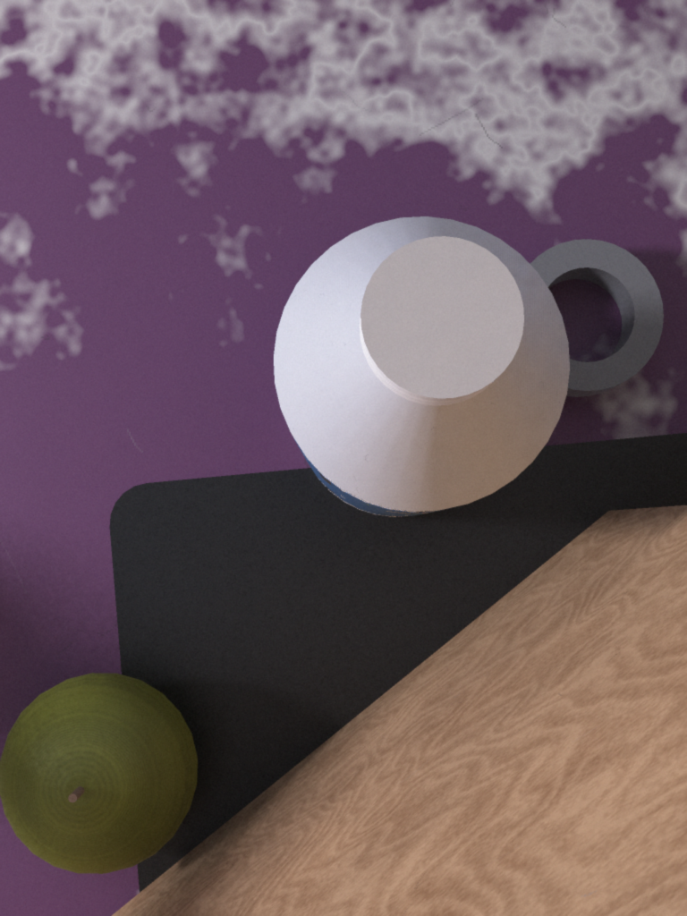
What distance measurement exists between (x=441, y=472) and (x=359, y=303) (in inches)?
1.68

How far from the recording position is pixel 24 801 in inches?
14.44

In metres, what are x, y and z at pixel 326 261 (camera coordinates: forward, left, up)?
(0.282, 0.004, 0.045)

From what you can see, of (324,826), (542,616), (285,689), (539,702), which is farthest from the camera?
(285,689)

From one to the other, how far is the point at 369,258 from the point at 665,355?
0.194 meters

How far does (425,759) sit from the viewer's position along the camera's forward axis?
27.9 centimetres

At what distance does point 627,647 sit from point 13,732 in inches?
8.55

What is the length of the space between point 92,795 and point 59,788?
10mm

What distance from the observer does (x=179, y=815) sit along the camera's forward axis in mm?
380

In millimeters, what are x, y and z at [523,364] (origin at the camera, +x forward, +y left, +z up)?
(259, -38, 20)

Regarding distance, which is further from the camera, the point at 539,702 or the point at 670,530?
the point at 670,530

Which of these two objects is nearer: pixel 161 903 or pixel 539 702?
pixel 539 702

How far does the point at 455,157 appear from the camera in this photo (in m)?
0.432

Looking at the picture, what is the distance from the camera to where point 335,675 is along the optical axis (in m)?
0.421

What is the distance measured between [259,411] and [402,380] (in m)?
0.208

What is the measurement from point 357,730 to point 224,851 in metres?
0.056

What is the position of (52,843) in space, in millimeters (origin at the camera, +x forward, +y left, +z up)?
(367, 87, -115)

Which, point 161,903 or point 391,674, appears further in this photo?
point 391,674

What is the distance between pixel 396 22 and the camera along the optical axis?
1.428 ft

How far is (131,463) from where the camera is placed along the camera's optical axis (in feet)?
1.399

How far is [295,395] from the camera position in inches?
10.91

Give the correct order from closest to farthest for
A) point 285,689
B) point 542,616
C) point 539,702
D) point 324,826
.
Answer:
point 539,702
point 324,826
point 542,616
point 285,689

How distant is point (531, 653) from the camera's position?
30.0cm
